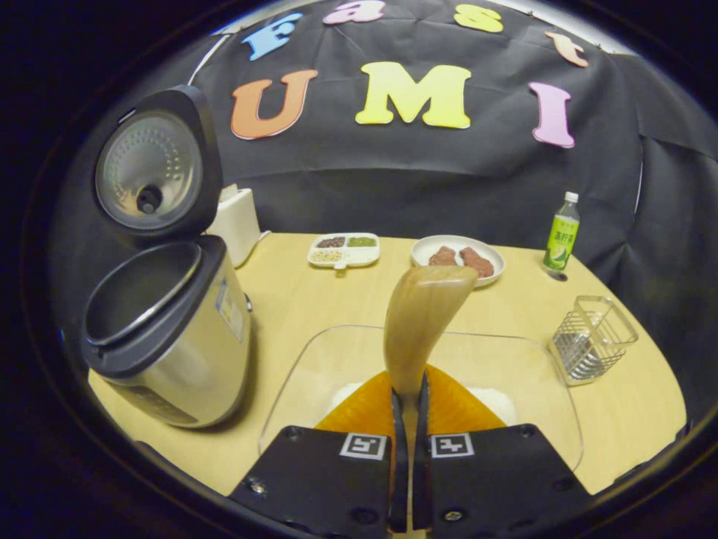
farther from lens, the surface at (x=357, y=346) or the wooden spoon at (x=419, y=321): the surface at (x=357, y=346)
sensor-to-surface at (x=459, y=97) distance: 501 millimeters
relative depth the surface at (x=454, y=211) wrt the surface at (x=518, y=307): 340 millimeters
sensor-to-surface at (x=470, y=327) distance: 316 millimeters
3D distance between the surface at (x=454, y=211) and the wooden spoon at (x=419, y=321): 693 millimeters
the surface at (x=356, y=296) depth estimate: 411 millimeters
